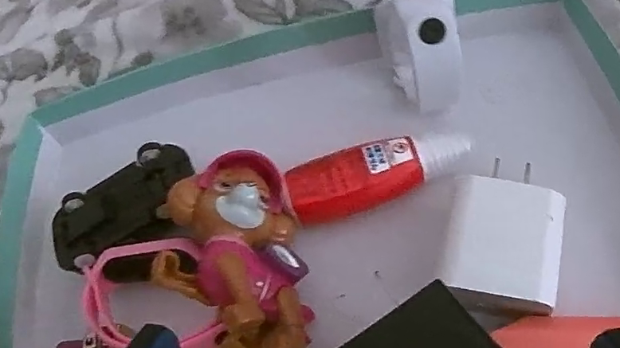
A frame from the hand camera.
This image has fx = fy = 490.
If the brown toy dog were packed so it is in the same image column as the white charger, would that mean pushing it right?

yes

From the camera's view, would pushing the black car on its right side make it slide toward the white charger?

no

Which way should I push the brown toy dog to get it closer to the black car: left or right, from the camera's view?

left

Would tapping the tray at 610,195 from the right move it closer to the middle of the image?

yes

